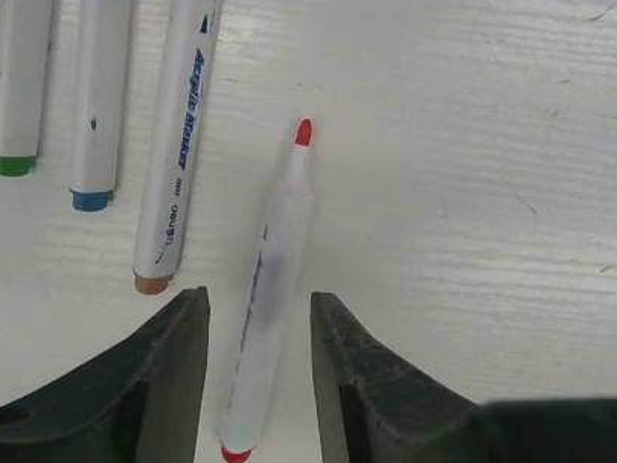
dist the surface at (276,17) to the surface at (241,89) (cm):
2
distance camera to the surface at (482,373) (cm):
19
the surface at (532,349) distance from the surface at (157,175) (cm):
12
the surface at (172,343) distance from viewpoint (cm):
12
depth of the surface at (276,17) (cm):
16
